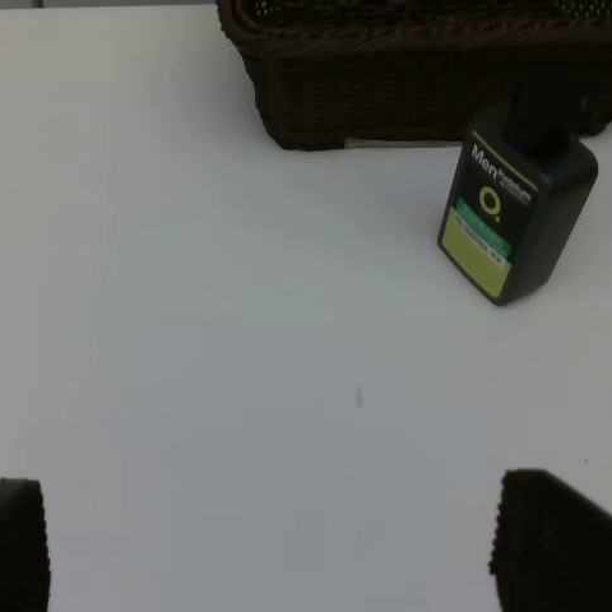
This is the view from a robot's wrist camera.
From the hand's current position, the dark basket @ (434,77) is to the right.
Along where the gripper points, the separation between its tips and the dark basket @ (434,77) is 380 millimetres.
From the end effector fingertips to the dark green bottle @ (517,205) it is 297 millimetres.
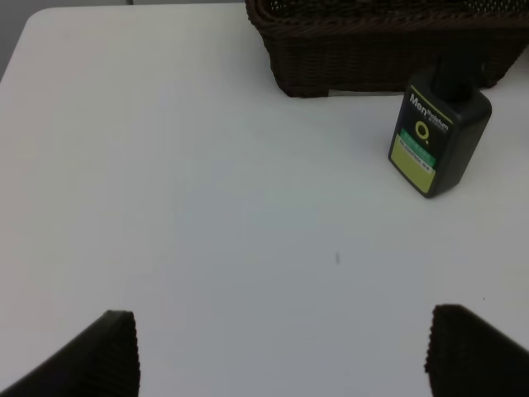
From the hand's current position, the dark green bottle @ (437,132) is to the right.
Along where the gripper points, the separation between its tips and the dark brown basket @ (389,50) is 382 millimetres.
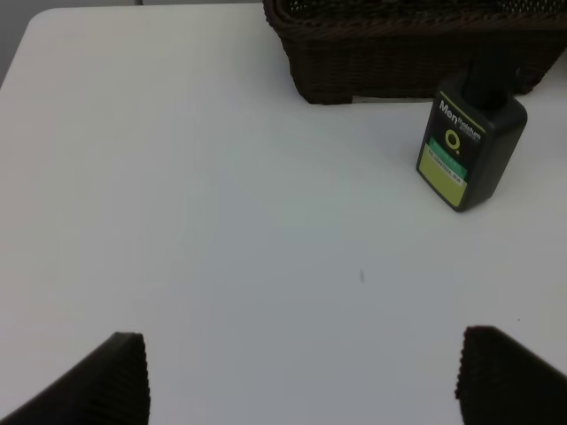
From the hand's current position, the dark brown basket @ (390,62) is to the right.
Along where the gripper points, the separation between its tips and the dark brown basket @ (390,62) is 387 millimetres.
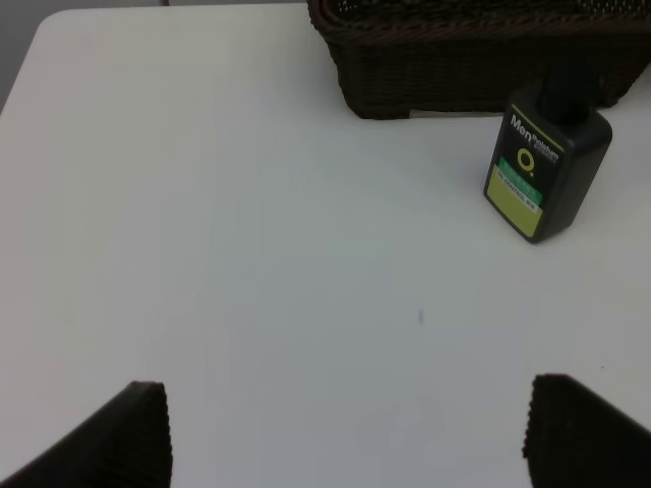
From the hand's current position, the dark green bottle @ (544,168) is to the right.
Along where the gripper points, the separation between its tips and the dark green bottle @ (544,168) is 269 millimetres.
